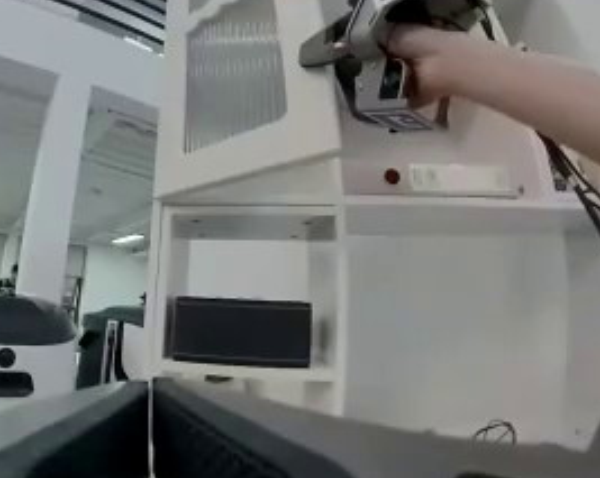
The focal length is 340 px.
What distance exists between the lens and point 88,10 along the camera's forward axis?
1.867 meters

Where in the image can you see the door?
(232, 50)

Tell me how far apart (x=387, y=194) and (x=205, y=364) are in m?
0.383

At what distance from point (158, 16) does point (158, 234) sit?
291.1 centimetres

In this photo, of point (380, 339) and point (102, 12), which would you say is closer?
point (380, 339)

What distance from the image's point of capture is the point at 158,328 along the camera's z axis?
1.546 feet

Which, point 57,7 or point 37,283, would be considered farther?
point 57,7

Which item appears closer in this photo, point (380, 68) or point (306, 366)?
point (380, 68)

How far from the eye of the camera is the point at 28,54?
131.7cm

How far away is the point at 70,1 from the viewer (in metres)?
1.731

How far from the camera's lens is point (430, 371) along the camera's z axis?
872mm

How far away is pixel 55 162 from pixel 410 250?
1675 mm

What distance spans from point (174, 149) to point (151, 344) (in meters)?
0.310

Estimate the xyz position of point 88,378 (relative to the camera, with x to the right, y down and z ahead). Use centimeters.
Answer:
(-80.9, 60.3, 115.0)

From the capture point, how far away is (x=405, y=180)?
0.580 metres

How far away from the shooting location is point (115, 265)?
5.037 meters

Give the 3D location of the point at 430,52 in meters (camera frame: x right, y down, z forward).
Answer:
(0.122, -0.154, 0.289)

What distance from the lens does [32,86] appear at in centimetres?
151.2
